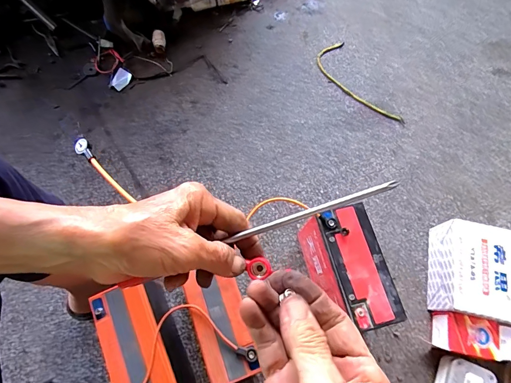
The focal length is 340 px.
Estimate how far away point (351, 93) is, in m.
0.82
